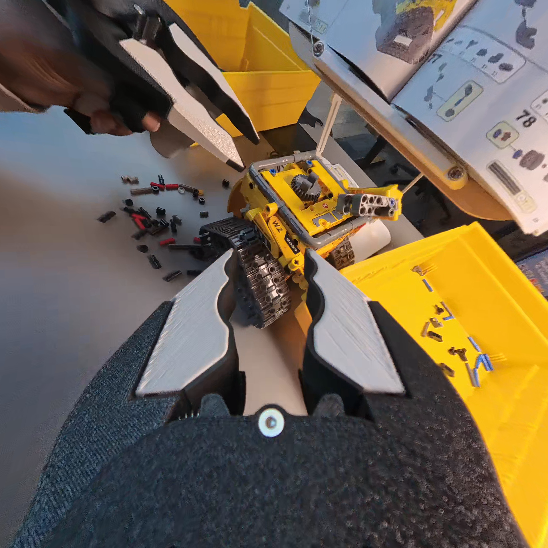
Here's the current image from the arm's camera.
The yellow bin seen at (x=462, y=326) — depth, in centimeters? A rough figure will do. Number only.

36

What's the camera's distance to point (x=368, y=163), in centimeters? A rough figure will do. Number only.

189

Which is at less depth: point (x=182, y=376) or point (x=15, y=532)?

point (x=182, y=376)

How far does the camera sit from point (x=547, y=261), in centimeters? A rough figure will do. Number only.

33

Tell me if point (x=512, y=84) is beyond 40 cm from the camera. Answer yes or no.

No.

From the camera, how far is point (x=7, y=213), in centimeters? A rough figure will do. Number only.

22

